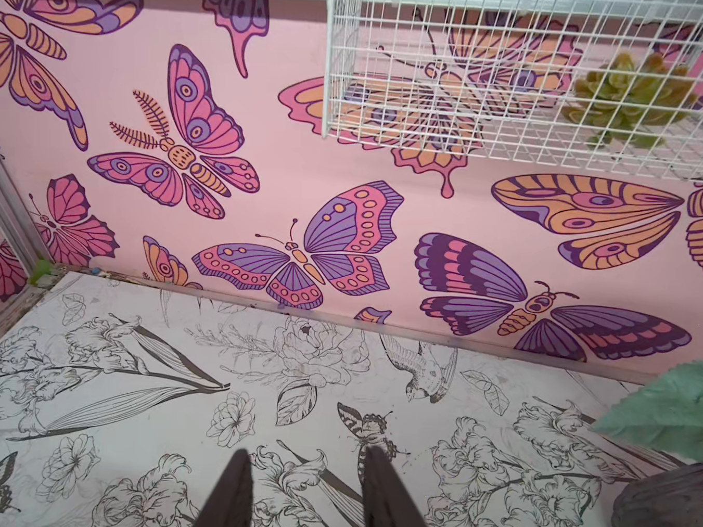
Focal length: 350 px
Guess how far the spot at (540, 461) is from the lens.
43.5 centimetres
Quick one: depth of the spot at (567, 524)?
38.9 centimetres
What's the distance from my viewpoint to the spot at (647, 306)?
51.0 centimetres
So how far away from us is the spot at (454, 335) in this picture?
57.3 centimetres
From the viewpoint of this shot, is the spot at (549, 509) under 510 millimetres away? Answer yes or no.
Yes
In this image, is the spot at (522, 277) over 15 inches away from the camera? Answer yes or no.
Yes
